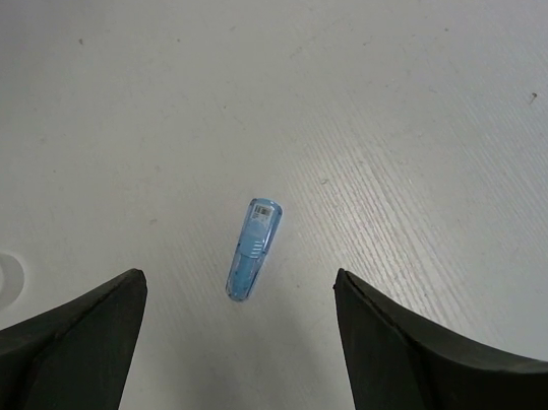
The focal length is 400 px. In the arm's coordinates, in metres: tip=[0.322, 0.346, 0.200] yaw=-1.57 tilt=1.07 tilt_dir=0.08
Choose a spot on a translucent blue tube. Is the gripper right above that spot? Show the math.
Translucent blue tube: pixel (259, 225)
Going straight down, the gripper lands at: (282, 294)
Error right in the image ≈ -0.017 m
Error up in the image ≈ 0.054 m
Image right, in the arm's axes = (cos(yaw), sin(yaw)) = (cos(-1.57), sin(-1.57)) = (0.001, -1.000)
Image up, in the arm's axes = (-sin(yaw), cos(yaw)) = (1.000, 0.001)
Move = error right × image right + error up × image up = -0.017 × (0.001, -1.000) + 0.054 × (1.000, 0.001) = (0.054, 0.017) m
Goal = tip + move = (0.322, 0.346) + (0.054, 0.017) = (0.376, 0.363) m
Length of the move = √(0.054² + 0.017²) = 0.057 m
Lined up (within 0.02 m)? 0.057 ≥ 0.02, so no
